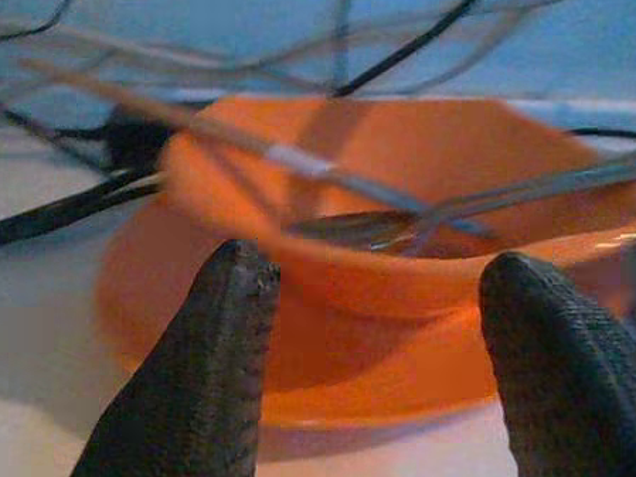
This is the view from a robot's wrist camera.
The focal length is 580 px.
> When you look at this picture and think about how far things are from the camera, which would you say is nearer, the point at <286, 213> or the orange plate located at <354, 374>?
The orange plate located at <354, 374> is nearer the lens.
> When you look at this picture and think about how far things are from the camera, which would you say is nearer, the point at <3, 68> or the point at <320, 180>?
The point at <320, 180> is nearer the lens.
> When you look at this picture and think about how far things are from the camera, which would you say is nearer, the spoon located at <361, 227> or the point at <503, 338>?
The point at <503, 338> is nearer the lens.
